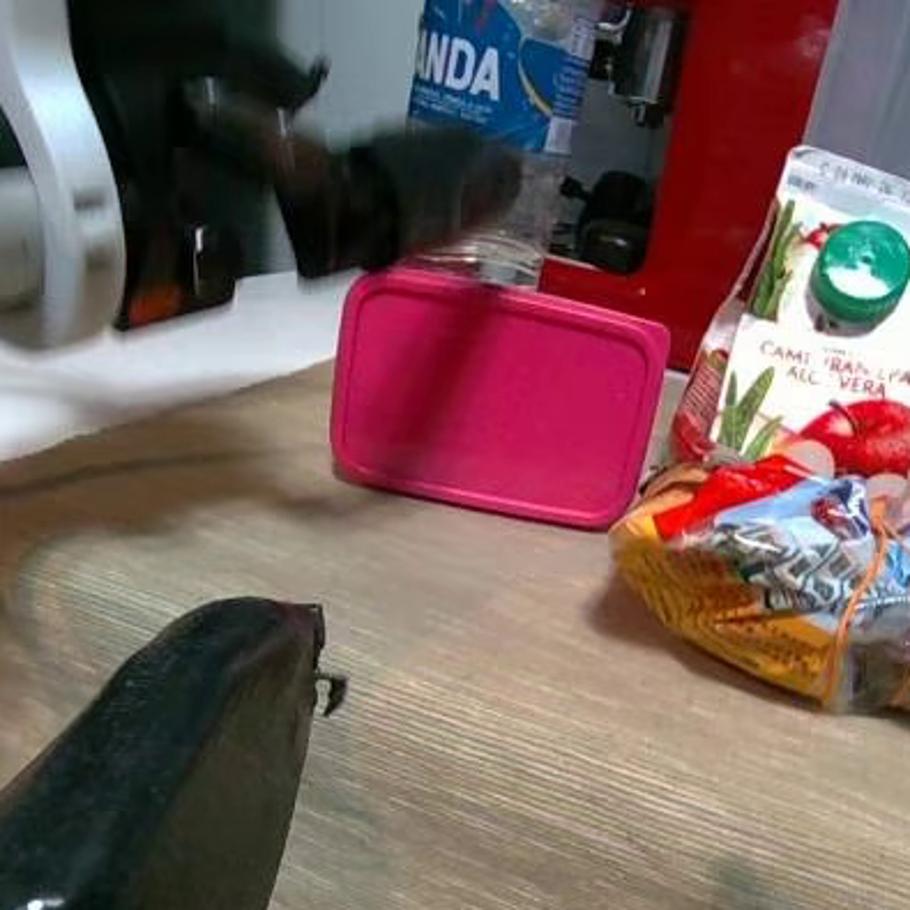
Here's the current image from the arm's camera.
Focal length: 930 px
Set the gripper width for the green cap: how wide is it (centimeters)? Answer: 2.6
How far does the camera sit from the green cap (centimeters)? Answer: 27.7
